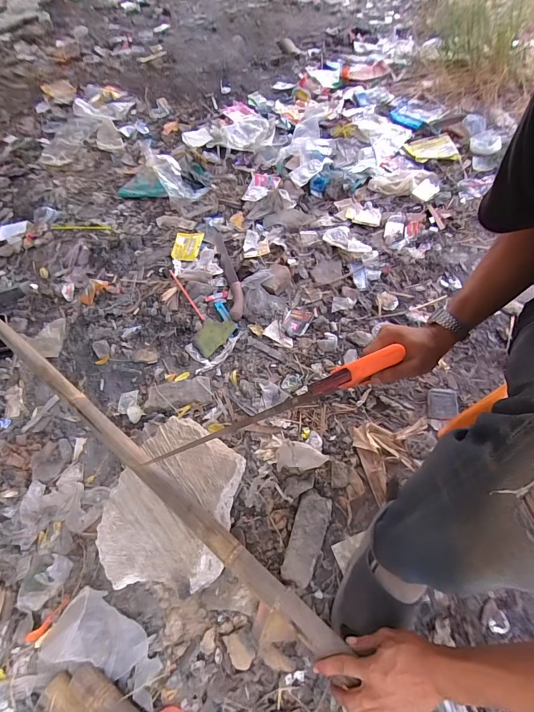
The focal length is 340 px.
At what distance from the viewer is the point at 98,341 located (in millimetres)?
924

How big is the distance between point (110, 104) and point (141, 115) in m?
0.166

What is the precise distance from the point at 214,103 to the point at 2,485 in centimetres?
166.9

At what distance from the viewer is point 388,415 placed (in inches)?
29.70

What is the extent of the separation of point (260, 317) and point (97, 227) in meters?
0.719

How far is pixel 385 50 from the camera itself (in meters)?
1.636

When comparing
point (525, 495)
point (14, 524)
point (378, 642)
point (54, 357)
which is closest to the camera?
point (525, 495)

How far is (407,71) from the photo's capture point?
4.963 ft

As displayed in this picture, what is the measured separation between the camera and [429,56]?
150.6 centimetres

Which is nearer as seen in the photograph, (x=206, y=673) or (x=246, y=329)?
(x=206, y=673)

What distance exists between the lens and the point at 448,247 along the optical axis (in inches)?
39.92

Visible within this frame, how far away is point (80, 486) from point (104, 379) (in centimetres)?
26.4

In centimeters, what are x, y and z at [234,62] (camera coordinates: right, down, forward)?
(-16.1, -142.7, 164.7)

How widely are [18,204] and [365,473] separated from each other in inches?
60.57

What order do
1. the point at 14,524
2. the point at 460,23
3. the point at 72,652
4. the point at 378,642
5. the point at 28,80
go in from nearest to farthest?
the point at 378,642, the point at 72,652, the point at 14,524, the point at 460,23, the point at 28,80

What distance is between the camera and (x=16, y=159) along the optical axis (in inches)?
57.30

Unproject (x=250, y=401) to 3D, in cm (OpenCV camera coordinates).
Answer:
(-4.1, 10.9, 81.1)

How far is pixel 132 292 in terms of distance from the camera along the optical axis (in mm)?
1044

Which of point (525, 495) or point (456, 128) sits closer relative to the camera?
point (525, 495)

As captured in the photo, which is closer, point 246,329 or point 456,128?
point 246,329

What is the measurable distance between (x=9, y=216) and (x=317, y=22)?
191.9cm

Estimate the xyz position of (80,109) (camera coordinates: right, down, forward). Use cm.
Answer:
(-83.6, -110.7, 151.6)

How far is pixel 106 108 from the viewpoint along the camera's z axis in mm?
1546
